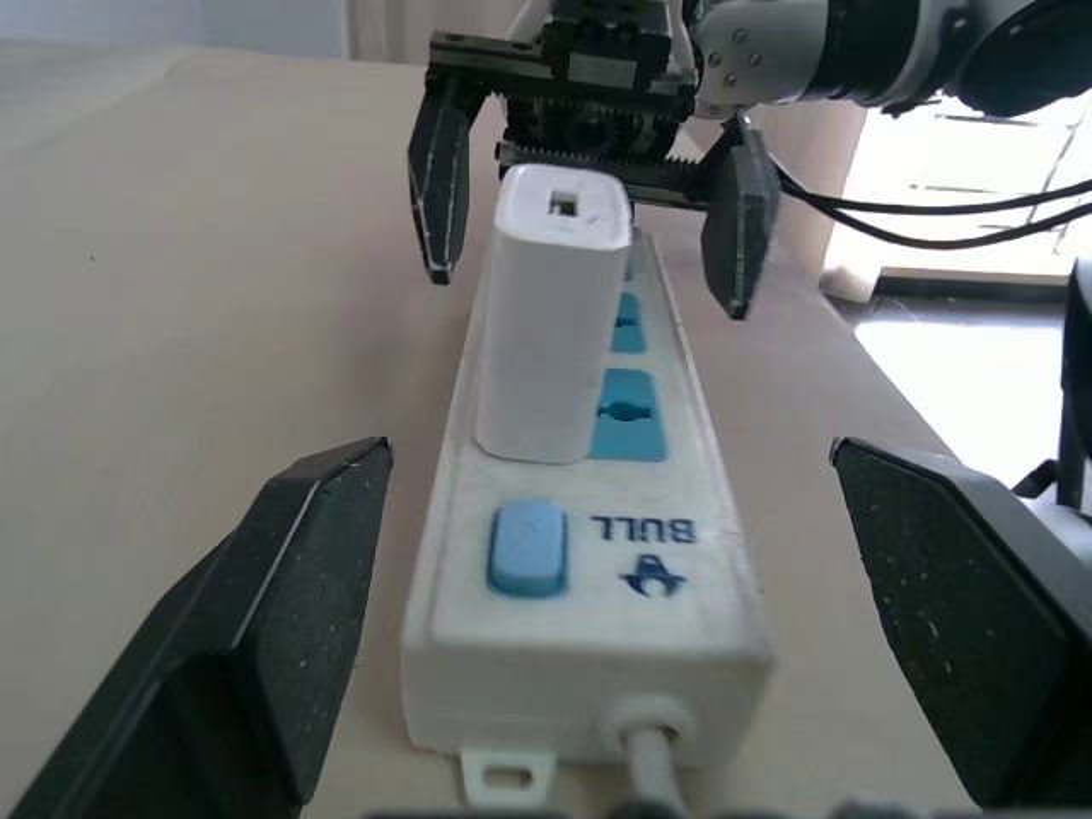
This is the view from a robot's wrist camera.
**Scrolling through this picture from its upper end, which of the strip or the charger do you come across first?**
The charger

**Sweeping a ruler's edge top-to-bottom across the picture, which object does it meet first, the strip or the charger?**
The charger

